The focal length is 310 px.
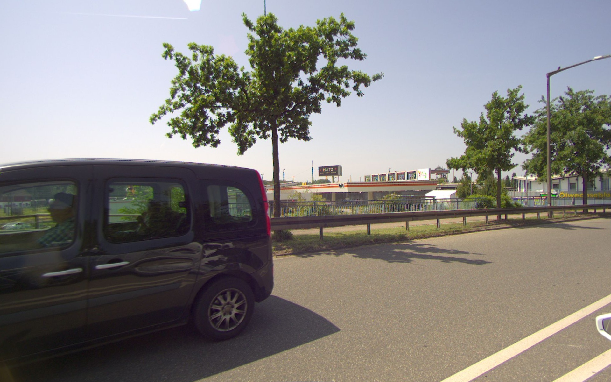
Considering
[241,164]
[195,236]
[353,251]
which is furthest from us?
[353,251]

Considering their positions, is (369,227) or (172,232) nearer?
(172,232)

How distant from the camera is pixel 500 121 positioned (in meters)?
15.0

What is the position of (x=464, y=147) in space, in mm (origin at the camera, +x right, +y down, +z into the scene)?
(8529, -2379, 17086)

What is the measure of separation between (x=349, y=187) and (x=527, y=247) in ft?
59.2

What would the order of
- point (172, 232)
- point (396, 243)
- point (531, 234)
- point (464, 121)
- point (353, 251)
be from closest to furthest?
point (172, 232) → point (353, 251) → point (396, 243) → point (531, 234) → point (464, 121)

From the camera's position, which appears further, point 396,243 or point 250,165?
point 396,243

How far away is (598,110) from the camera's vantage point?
22.4 metres

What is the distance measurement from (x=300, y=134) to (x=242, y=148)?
2.42m

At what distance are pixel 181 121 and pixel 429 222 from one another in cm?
1087

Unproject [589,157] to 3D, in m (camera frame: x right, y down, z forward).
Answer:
(23.16, -2.81, 25.78)

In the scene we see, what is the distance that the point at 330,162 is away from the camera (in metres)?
38.6

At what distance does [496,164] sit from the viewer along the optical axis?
15249 mm

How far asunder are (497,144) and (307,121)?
10677mm

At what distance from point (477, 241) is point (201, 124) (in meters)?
8.64

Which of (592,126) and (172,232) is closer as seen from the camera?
(172,232)

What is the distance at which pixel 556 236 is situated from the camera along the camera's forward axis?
10.9 m

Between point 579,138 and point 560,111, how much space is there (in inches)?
111

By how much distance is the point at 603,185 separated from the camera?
53673mm

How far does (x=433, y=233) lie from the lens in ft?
36.4

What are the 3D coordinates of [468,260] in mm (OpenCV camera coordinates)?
(3528, 1427, 6889)

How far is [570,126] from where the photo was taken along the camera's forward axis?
23.4 m

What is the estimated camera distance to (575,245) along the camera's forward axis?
9.18 m
